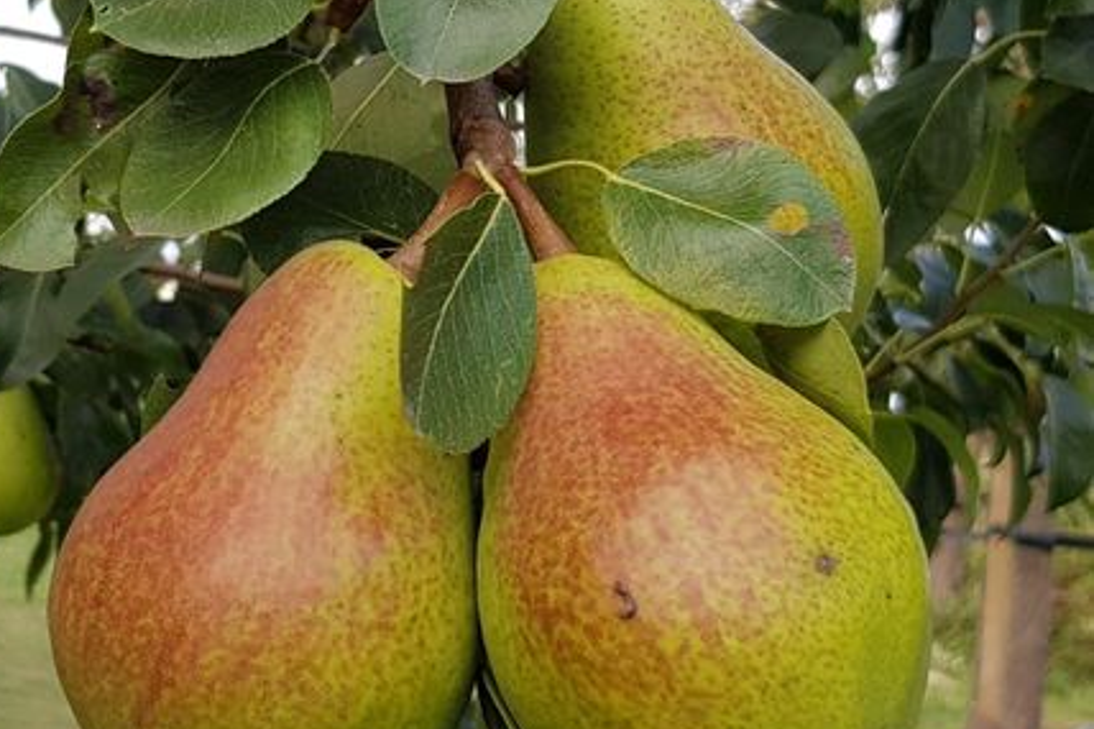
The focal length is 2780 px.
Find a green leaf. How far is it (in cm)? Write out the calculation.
Position in the image: (469, 326)
Edge pixels: (451, 451), (489, 195)
Apparent span = sqrt((489 - 451)^2 + (451 - 195)^2) = 259 px
Physical span: about 4.3 cm
Distance from the camera = focal length * physical span / apparent span = 2780 * 4.3 / 259 = 46.2 cm
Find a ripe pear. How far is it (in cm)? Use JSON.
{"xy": [274, 574], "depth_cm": 45.5}
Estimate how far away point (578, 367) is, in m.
0.476
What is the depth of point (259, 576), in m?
0.454
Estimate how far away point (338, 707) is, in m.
0.453
